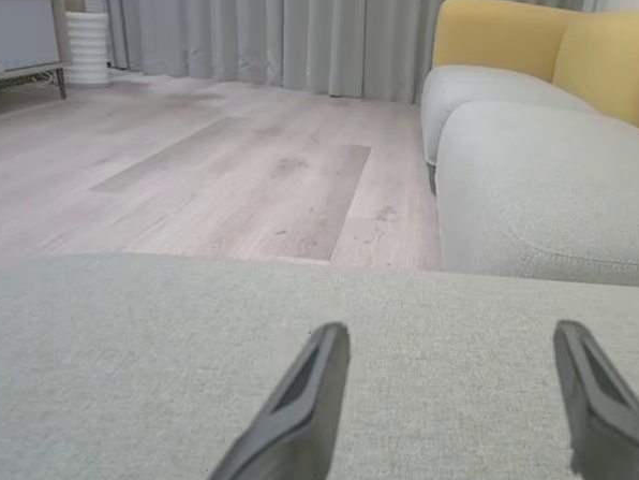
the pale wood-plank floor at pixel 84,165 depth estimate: 6.1 feet
